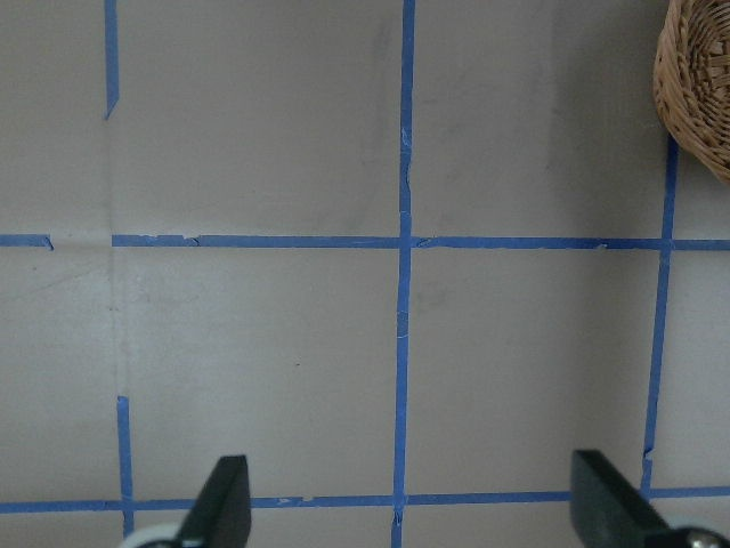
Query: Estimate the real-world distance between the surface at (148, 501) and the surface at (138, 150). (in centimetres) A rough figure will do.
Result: 31 cm
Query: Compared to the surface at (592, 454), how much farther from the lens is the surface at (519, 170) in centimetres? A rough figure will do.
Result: 32 cm
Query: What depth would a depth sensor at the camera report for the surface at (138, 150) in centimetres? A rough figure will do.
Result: 44 cm
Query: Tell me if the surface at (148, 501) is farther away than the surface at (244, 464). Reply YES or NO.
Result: YES
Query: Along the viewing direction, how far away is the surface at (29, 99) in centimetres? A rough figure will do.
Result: 43 cm
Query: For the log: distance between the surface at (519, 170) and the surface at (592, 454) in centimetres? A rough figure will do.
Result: 36 cm
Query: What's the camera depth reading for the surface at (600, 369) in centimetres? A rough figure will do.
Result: 49 cm
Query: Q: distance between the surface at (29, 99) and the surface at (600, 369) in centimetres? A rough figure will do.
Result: 54 cm
